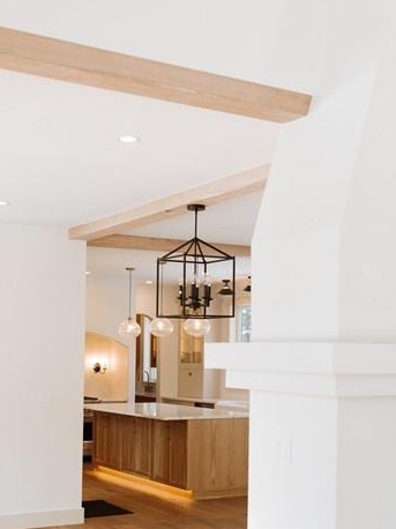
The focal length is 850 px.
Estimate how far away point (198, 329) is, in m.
7.371
